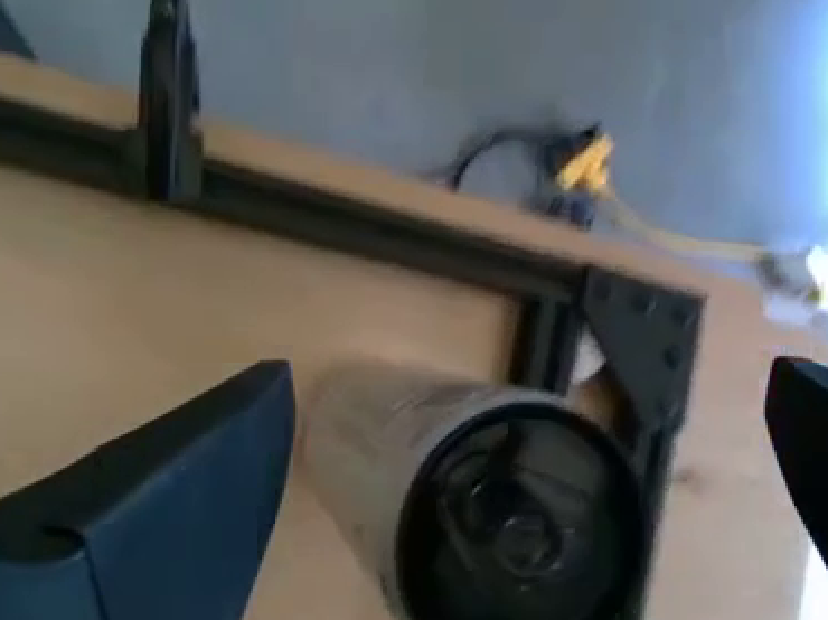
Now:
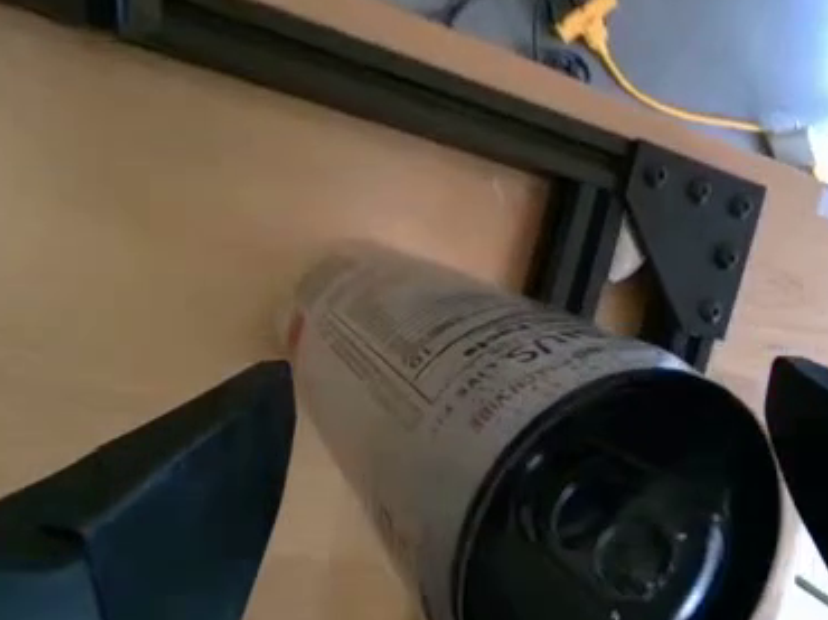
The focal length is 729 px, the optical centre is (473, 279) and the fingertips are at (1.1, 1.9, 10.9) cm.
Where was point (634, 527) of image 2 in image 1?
[530, 520]
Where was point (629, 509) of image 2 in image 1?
[526, 506]
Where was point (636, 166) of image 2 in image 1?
[589, 285]
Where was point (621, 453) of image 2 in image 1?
[522, 465]
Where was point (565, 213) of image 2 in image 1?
[532, 326]
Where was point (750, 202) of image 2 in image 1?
[692, 310]
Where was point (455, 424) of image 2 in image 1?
[398, 449]
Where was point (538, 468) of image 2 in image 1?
[460, 473]
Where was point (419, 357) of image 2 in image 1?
[392, 418]
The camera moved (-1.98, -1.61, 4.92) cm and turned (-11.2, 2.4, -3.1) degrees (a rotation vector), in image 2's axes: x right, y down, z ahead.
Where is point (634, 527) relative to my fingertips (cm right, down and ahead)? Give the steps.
Match in image 1: (530, 520)
Lens distortion: small
Without the rotation = (530, 520) rotated by (11.2, -2.4, 3.1) degrees = (489, 371)
Shift in y = 371 - 527 = -156 px
Pixels from centre = 371 - 279 = 92 px
Depth = (focal length * move down - pixels from centre * move ahead) / shift = (729 * (-1.61) - 92 * 4.92) / (-156) = (-1173.69 - 452.64) / (-156) = -1626.33 / (-156) = 10.4 cm
Right of the camera = (x - centre x) * depth / focal length = (634 - 473) * 10.4 / 729 = 2.3 cm
Down from the camera = (y - centre y) * depth / focal length = (527 - 279) * 10.4 / 729 = 3.5 cm
Offset = (right, down, depth) - fingertips = (2.3, 3.5, 10.4) - (1.1, 1.9, 10.9) = (1.2, 1.6, -0.5) cm
Between the fingers? maybe
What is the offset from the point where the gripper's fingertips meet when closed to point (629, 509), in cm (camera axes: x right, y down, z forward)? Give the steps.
Match in image 1: (526, 506)
Lens distortion: small
Without the rotation = (526, 506) rotated by (11.2, -2.4, 3.1) degrees = (486, 358)
Shift in y = 358 - 509 = -151 px
Pixels from centre = 358 - 279 = 79 px
Depth = (focal length * move down - pixels from centre * move ahead) / shift = (729 * (-1.61) - 79 * 4.92) / (-151) = (-1173.69 - 388.68) / (-151) = -1562.37 / (-151) = 10.3 cm
Right of the camera = (x - centre x) * depth / focal length = (629 - 473) * 10.3 / 729 = 2.2 cm
Down from the camera = (y - centre y) * depth / focal length = (509 - 279) * 10.3 / 729 = 3.2 cm
Offset = (right, down, depth) - fingertips = (2.2, 3.2, 10.3) - (1.1, 1.9, 10.9) = (1.1, 1.3, -0.6) cm
Between the fingers? maybe
